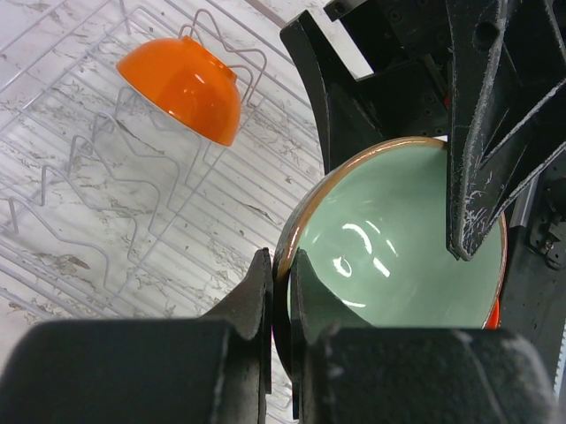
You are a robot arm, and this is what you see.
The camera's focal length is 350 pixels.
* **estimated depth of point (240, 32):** 0.437 m
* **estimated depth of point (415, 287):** 0.174 m
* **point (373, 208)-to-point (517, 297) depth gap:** 0.318 m
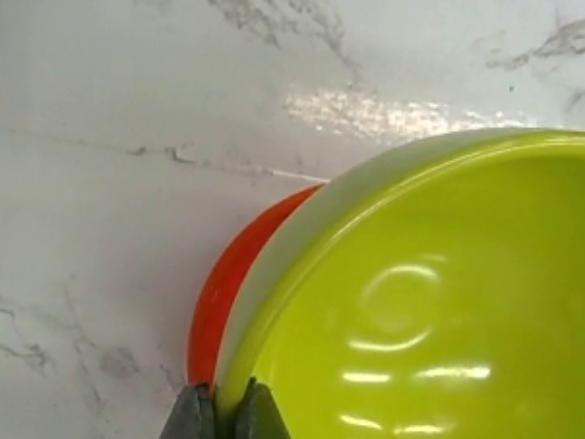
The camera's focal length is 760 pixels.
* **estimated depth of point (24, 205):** 0.280 m
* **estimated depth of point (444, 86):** 0.295 m
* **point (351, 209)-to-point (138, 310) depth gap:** 0.158 m
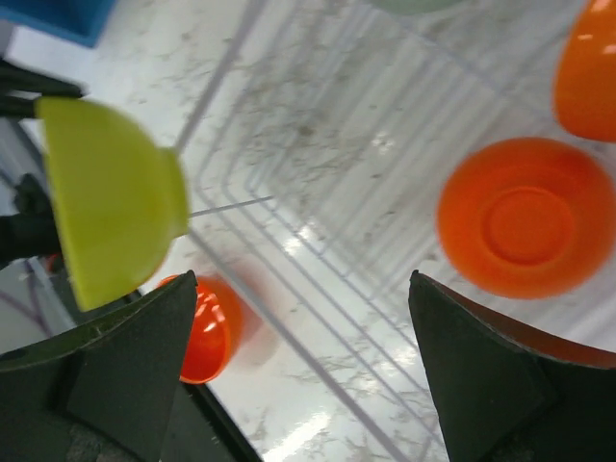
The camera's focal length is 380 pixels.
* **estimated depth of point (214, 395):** 0.450 m
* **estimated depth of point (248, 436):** 0.430 m
